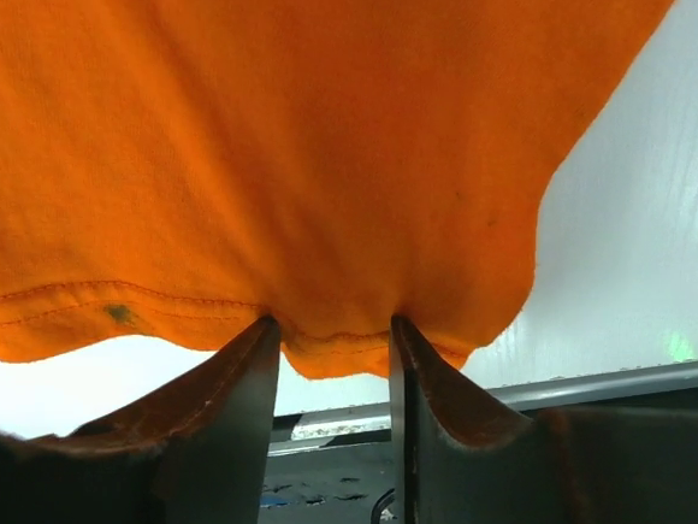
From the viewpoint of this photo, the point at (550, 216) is 125 mm away.
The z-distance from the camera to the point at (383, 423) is 193 mm.
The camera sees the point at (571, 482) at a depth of 31 mm.
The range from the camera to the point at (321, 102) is 103 mm.
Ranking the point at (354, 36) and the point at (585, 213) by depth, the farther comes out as the point at (585, 213).
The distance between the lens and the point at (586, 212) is 124 mm.
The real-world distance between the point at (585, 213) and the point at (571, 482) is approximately 105 mm.
